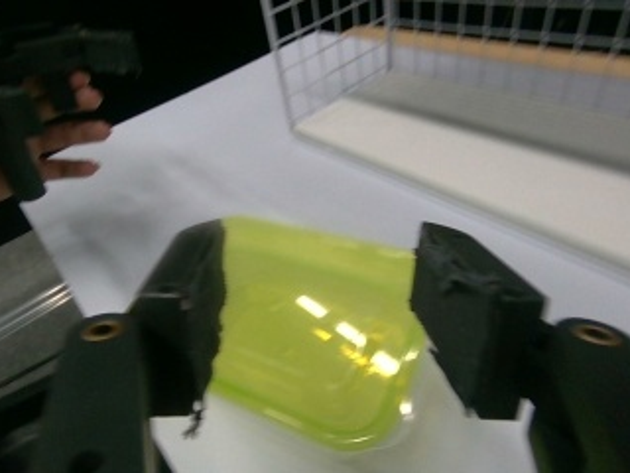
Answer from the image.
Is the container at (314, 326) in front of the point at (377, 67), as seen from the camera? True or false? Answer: True
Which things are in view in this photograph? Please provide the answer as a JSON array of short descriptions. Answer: ["lime-green lidded container", "black gripper jaws", "white table surface", "wire mesh rack", "white board at the base of the rack", "human fingers", "black device near the fingers"]
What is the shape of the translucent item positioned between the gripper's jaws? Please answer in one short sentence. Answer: It is roughly rectangular with rounded corners.
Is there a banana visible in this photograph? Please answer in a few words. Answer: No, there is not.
